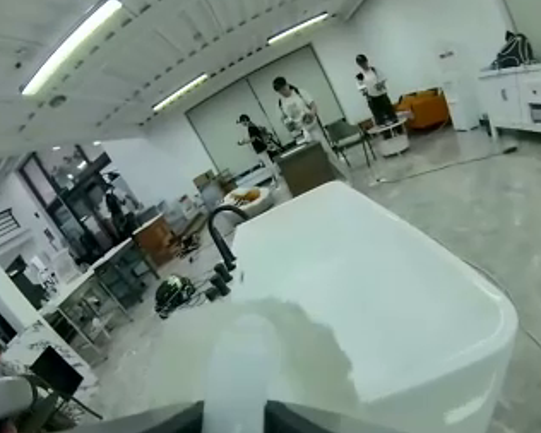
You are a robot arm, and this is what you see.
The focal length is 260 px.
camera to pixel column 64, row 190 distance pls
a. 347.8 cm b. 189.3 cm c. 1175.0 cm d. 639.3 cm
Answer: d. 639.3 cm
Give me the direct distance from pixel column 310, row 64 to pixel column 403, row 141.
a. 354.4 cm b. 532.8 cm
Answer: a. 354.4 cm
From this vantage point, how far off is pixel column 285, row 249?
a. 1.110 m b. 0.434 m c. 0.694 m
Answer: a. 1.110 m
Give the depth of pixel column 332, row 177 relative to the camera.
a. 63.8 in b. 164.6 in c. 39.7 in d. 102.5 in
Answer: d. 102.5 in
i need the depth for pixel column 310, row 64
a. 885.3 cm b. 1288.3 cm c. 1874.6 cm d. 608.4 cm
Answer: d. 608.4 cm
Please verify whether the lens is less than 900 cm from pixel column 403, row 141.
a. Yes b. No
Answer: a. Yes
